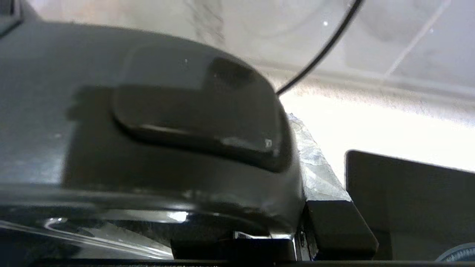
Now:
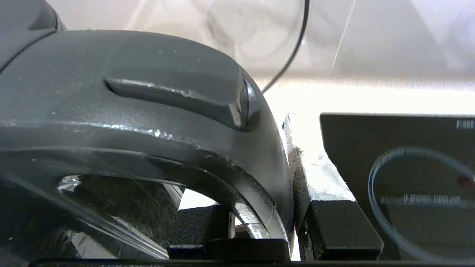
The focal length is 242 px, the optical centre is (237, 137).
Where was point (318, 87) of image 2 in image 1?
[352, 105]
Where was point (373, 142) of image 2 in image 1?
[430, 217]
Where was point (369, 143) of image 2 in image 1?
[424, 218]
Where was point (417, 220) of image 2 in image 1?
out of view
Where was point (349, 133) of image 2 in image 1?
[392, 193]
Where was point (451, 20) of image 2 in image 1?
out of view
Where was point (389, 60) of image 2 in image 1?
out of view
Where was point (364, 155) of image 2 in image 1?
[413, 239]
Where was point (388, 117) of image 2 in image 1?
[460, 173]
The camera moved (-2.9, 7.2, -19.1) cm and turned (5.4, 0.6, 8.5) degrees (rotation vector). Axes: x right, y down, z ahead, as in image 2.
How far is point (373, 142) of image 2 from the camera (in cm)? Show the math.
Match in image 1: (430, 217)
Lens distortion: small
Corrected for the turn = (430, 217) rotated by (-5.4, -0.6, -8.5) degrees = (443, 212)
Disparity in x = 443 − 373 = 70 px
Pixels from centre = 443 − 237 = 206 px
Depth = (focal length × move right − pixels from centre × move ahead) ÷ disparity = (242 × (-2.9) − 206 × (-19.1)) ÷ 70 = (-701.8 − (-3934.6)) ÷ 70 = 3232.8 ÷ 70 = 46.2 cm
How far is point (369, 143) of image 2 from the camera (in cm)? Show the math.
Match in image 1: (424, 218)
Lens distortion: small
Corrected for the turn = (424, 218) rotated by (-5.4, -0.6, -8.5) degrees = (438, 214)
Disparity in y = 214 − 143 = 71 px
Pixels from centre = 214 − 137 = 77 px
Depth = (focal length × move down − pixels from centre × move ahead) ÷ disparity = (242 × 7.2 − 77 × (-19.1)) ÷ 71 = (1742.4 − (-1470.7)) ÷ 71 = 3213.1 ÷ 71 = 45.3 cm
